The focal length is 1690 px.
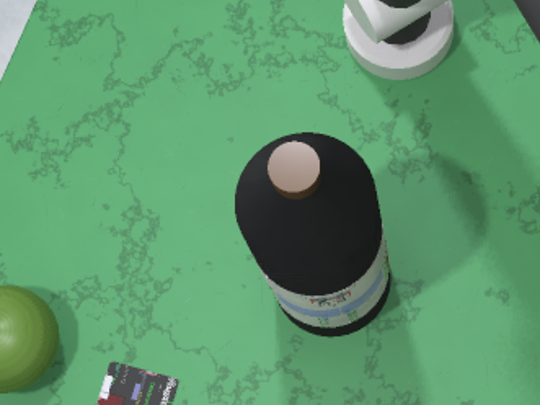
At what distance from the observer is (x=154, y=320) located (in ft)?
4.178

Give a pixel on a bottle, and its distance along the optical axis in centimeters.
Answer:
[315, 232], 100.7 centimeters

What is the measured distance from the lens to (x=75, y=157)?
4.304ft

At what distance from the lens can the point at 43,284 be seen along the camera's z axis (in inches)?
50.76

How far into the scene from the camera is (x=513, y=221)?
49.73 inches

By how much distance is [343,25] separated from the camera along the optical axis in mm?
1316

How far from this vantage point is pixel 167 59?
1324 mm
